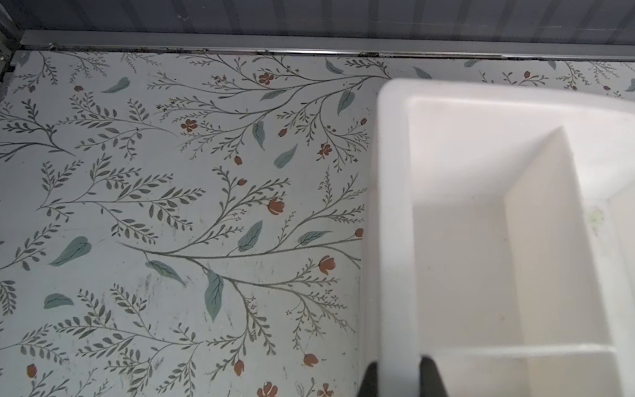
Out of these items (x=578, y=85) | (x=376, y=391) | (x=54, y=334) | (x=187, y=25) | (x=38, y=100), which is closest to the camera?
(x=376, y=391)

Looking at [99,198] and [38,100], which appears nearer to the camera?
[99,198]

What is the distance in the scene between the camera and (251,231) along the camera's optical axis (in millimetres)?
377

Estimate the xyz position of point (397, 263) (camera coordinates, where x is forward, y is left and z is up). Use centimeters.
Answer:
(9.5, -2.1, -1.5)

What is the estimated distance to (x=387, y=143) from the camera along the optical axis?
0.368 feet

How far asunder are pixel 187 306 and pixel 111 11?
336 millimetres

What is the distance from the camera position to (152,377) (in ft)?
1.130

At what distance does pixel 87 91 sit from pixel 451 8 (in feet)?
1.353

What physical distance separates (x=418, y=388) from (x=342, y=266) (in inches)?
10.76

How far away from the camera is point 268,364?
1.106 ft

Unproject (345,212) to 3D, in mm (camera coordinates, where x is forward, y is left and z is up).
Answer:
(375, -30, -12)

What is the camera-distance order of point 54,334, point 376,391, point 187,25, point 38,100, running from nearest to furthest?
1. point 376,391
2. point 54,334
3. point 38,100
4. point 187,25

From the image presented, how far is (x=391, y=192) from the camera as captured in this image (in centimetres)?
10.3

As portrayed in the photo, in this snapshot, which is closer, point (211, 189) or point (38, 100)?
point (211, 189)

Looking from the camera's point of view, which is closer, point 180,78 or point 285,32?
point 180,78

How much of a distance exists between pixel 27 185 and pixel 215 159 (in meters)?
0.166

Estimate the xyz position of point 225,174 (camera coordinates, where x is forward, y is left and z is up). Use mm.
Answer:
(400, 86, 24)

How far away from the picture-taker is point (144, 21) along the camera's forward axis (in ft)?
1.596

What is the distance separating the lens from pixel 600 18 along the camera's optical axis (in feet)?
1.320

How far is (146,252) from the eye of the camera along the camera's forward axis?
381 mm

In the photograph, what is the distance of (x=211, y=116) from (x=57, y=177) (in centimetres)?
14.4

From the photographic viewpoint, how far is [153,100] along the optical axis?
0.438m

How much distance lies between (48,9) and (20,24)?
46 millimetres
